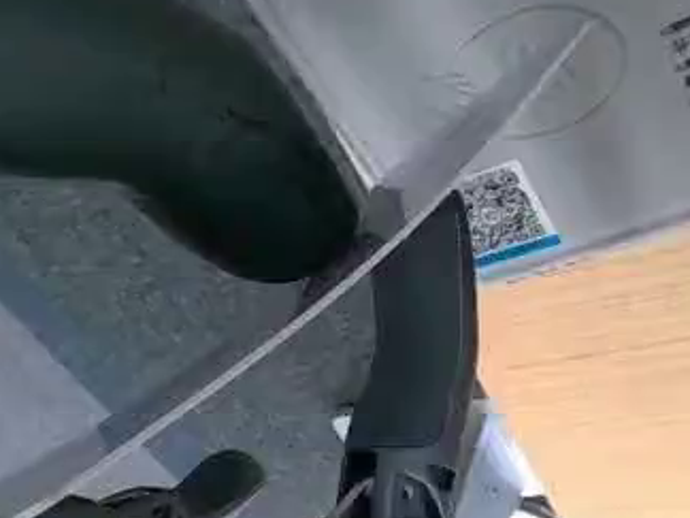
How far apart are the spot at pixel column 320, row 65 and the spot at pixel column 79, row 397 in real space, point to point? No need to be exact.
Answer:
1606 mm
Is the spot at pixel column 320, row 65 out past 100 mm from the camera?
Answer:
yep
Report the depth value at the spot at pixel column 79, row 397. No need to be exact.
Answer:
1684 mm
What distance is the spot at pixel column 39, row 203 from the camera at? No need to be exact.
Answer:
1383 mm
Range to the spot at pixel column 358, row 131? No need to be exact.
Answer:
190 mm
